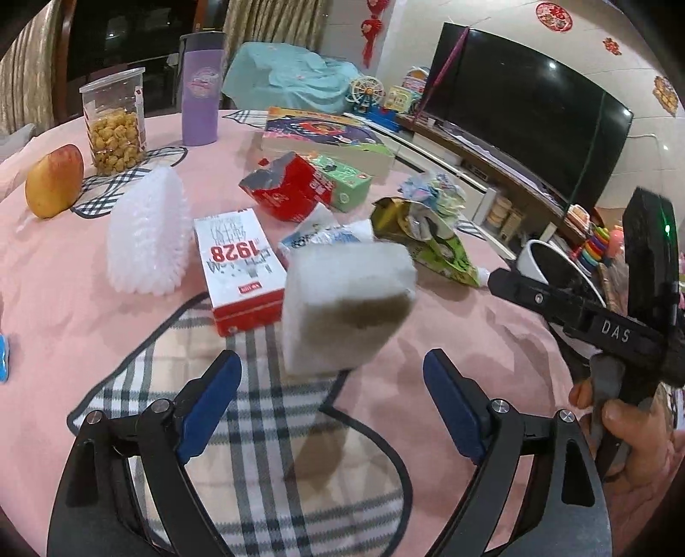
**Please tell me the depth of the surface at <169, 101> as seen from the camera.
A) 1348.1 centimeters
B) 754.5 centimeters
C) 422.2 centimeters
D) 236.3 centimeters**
D) 236.3 centimeters

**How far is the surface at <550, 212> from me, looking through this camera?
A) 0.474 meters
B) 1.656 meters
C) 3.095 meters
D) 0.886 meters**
D) 0.886 meters

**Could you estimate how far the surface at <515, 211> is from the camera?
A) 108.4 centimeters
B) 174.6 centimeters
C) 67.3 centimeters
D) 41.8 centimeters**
A) 108.4 centimeters

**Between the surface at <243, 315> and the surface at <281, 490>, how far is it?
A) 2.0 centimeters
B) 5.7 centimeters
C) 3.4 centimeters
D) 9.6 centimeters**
D) 9.6 centimeters

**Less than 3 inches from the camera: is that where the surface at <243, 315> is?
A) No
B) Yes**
A) No

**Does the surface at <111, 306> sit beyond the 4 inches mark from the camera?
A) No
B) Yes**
B) Yes

